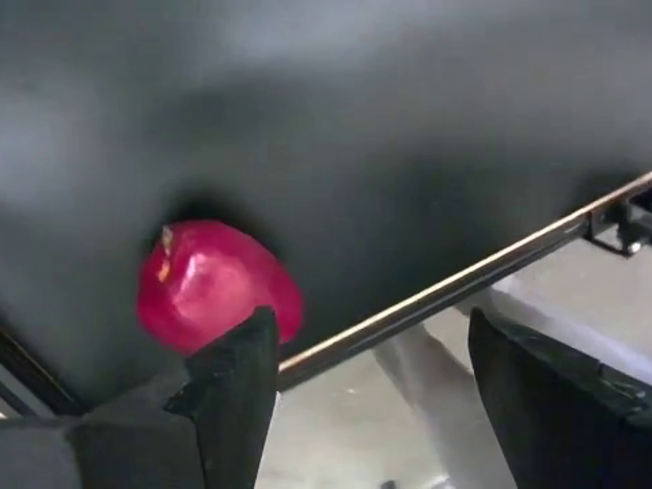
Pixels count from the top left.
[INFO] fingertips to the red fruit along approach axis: 9.2 centimetres.
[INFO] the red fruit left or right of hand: Left.
